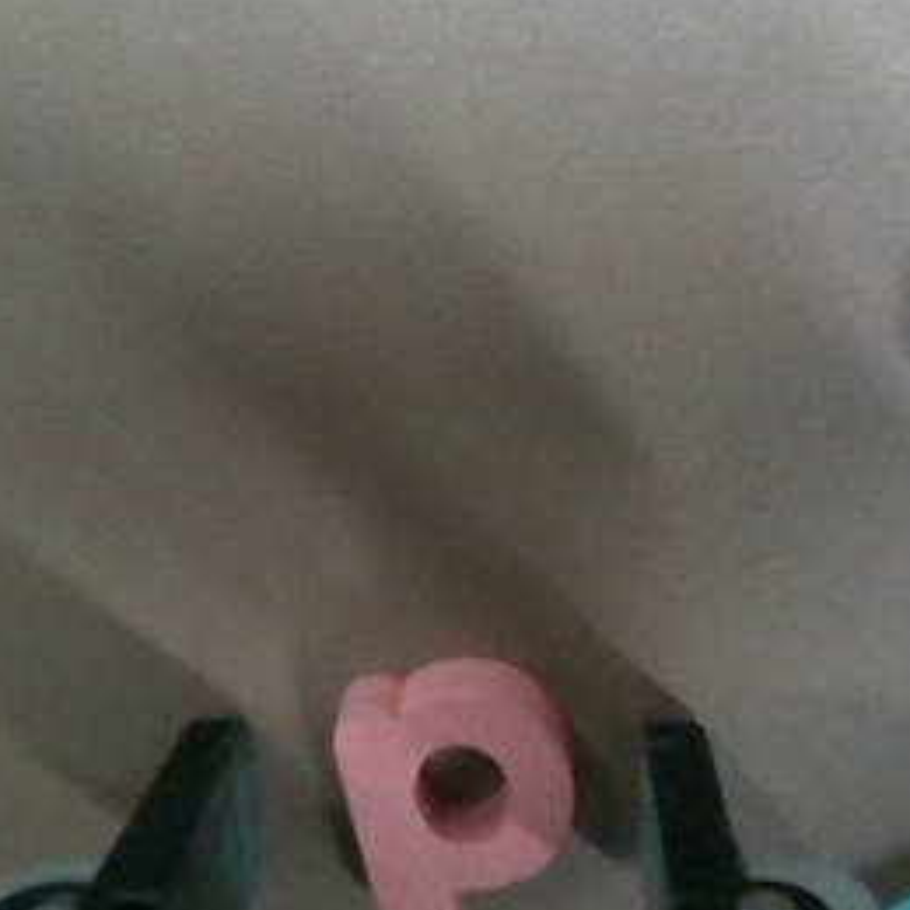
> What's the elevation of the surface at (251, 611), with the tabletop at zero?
roughly 0.0 cm
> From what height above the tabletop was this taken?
roughly 14.0 cm
